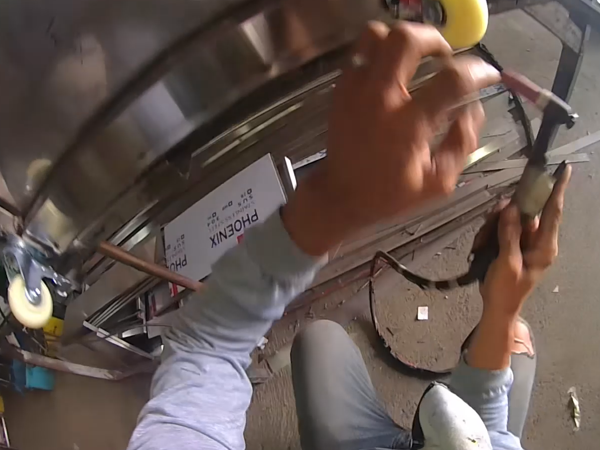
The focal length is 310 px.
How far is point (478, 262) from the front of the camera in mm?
309

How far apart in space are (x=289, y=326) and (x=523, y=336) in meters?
0.739

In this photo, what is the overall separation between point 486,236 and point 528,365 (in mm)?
335

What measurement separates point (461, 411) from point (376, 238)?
2.604ft

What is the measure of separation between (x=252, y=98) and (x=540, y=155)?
0.967 ft

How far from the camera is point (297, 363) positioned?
59.3 centimetres

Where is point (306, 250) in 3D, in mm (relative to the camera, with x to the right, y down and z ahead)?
(5, 20, 242)

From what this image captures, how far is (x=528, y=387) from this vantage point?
387 mm

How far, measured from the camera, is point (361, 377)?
0.559 meters

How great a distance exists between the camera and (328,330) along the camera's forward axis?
1.999ft

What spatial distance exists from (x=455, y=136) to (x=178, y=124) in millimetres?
282

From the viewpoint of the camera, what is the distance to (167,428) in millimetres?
203

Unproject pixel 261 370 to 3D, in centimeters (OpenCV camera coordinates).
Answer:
(-13.9, 47.6, 92.6)

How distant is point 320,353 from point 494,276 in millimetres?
406

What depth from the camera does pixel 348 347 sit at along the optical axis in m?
0.593

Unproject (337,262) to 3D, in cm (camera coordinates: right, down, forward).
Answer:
(12.0, 12.2, 98.0)

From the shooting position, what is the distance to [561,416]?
0.496 meters

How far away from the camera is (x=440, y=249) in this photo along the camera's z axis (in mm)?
863
